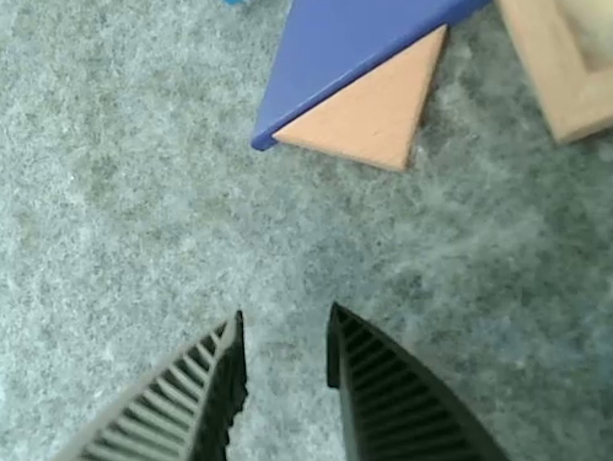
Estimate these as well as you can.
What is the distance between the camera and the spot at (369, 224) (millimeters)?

141mm

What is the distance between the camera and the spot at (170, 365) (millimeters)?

105mm

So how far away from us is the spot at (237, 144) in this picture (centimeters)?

15.9cm

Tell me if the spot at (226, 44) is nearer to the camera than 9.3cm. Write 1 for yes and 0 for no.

0

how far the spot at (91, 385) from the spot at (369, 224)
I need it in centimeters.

10.4cm

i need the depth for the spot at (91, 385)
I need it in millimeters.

175mm

